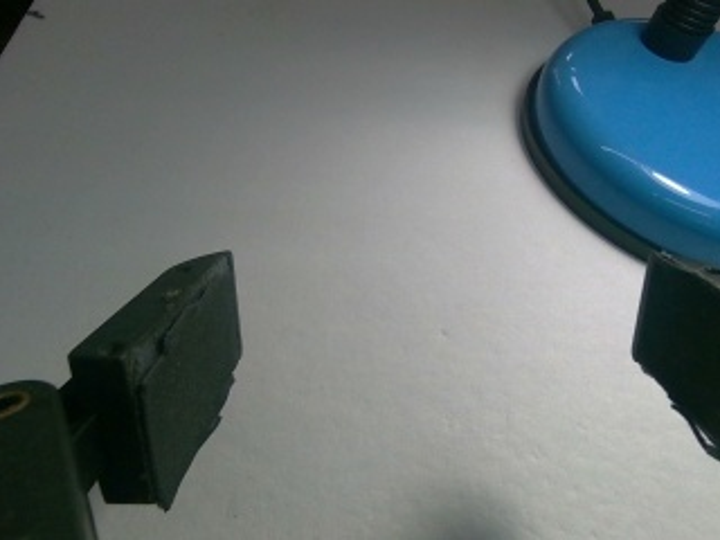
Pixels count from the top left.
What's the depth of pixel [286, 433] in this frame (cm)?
Depth: 12.0 centimetres.
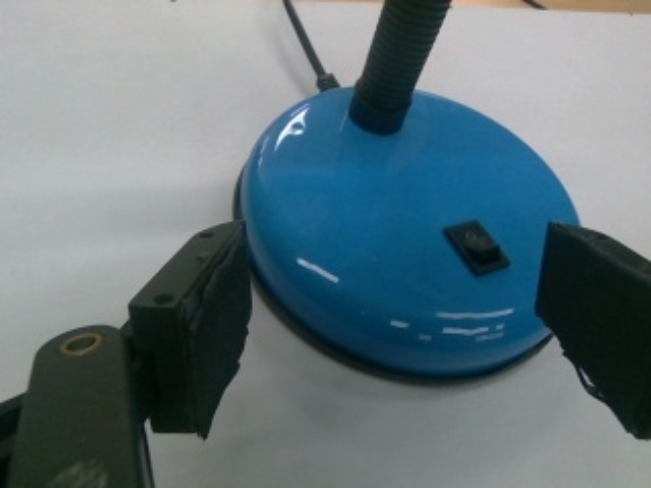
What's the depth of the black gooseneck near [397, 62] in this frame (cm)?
Depth: 16.1 centimetres.
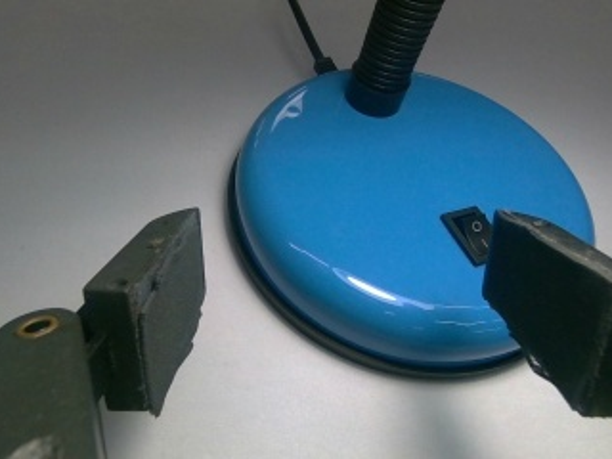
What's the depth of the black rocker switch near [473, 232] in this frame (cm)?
Depth: 13.5 centimetres.
